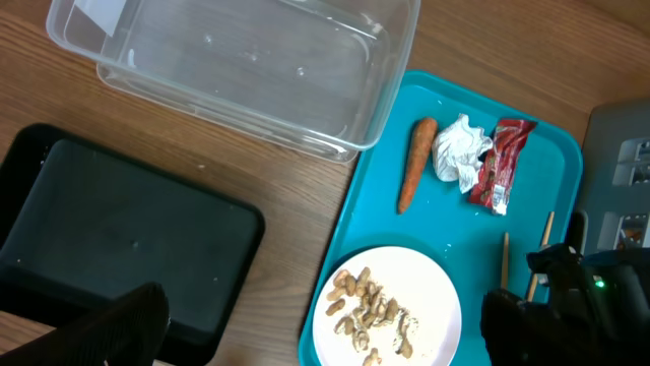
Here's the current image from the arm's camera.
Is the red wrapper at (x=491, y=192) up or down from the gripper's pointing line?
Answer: Shift down.
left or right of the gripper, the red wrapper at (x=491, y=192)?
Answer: My answer: right.
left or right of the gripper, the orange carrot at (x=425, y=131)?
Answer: My answer: right.
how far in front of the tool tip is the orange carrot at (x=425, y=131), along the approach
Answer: The orange carrot at (x=425, y=131) is 12.8 in ahead.
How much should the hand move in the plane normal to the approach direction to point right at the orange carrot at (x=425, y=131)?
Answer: You'd move 4.8 in right and 2.0 in down.
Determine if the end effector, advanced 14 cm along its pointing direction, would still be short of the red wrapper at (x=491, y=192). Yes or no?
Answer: yes
